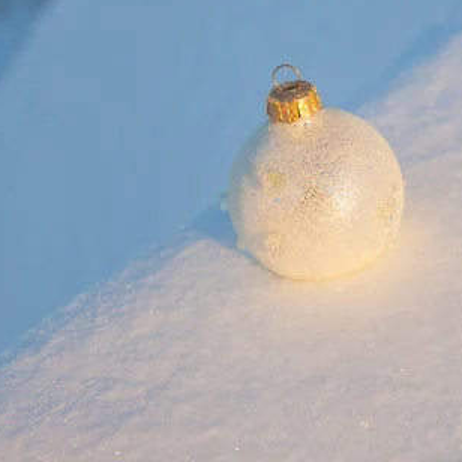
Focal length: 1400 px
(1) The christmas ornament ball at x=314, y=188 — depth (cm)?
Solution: I'd say 51.8 cm.
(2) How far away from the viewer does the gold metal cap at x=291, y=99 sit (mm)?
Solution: Somewhere near 519 mm.
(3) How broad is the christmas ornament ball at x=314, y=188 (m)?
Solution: That'd be about 0.066 m.
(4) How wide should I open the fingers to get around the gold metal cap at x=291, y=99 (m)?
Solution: It measures about 0.019 m.
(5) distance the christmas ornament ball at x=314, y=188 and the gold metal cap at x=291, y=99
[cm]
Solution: Roughly 3.4 cm.
